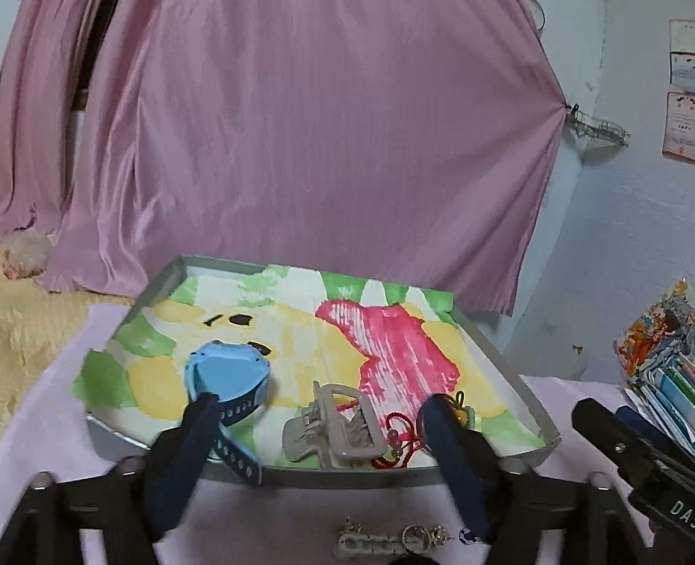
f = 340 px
- Depth comparison between point (545, 198) and point (300, 373): which is farther?
- Point (545, 198) is the farther one.
- Calculate the distance from point (300, 373) to point (126, 320). Report lengths in m.
- Close to 0.148 m.
- Give the 3D distance separating point (545, 198) and point (543, 412). Report lengths in m.
- Looks like 1.213 m.
- Camera distance of point (543, 412), in m?
- 0.255 m or so.
- Tell me how far into the scene point (126, 320) sits, measured from the camera. Report lengths in m.
- Roughly 0.213 m from the viewpoint.
- Measure point (573, 268) to point (273, 327), straight line. Report lengths in m.
- Somewhere around 1.327 m.
- distance camera point (273, 327)
Report lengths in m.
- Estimated at 0.318 m.
- Is the distance from the camera to point (151, 439) smaller than the distance from the camera to point (573, 268)? Return a boolean.
- true
